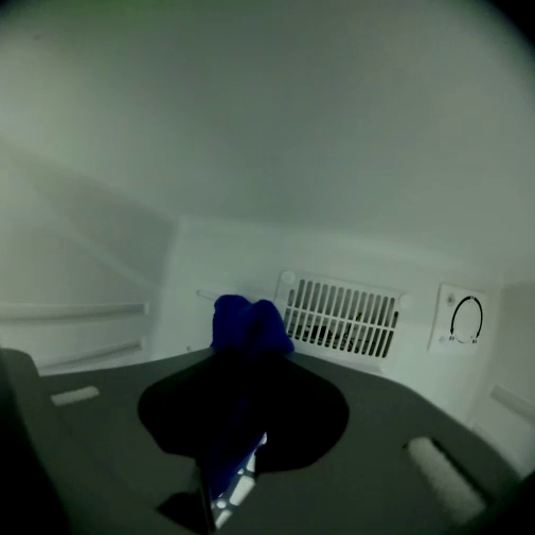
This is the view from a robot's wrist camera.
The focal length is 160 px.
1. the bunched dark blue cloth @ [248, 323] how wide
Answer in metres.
Roughly 0.037 m.
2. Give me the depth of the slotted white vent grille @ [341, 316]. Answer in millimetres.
Around 107 mm.
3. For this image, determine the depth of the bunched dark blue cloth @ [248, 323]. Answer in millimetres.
I'd say 103 mm.
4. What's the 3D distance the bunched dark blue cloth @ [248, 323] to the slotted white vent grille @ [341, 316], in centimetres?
6.9 cm
